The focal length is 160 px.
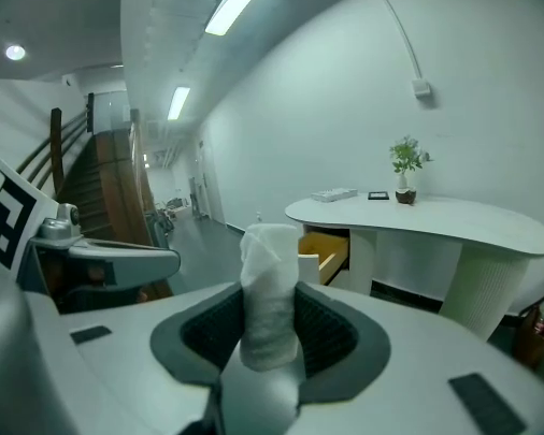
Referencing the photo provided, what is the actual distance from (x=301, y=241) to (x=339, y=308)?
0.754 meters

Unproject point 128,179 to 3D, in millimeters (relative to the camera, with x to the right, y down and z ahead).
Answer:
(-657, -161, 586)

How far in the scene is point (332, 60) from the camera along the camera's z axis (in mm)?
803

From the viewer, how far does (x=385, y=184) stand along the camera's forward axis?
0.867 metres

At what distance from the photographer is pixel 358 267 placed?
709 millimetres

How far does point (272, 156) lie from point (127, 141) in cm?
125.7

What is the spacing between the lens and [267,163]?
167.4 centimetres

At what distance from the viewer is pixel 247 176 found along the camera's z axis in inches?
80.00

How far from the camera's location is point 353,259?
2.279 ft

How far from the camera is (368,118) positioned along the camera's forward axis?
0.812 meters

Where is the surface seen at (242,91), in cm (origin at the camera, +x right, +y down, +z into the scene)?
(-35.9, -151.2, 162.2)

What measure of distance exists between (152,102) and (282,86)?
2.330 metres

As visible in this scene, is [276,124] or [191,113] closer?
[276,124]

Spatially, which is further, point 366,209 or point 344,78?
point 344,78

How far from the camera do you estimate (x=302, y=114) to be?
1153mm

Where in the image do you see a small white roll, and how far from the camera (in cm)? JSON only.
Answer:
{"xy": [269, 293], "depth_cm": 8.9}

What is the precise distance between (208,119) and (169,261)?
318.5 cm

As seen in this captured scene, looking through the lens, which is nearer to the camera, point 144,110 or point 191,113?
point 144,110
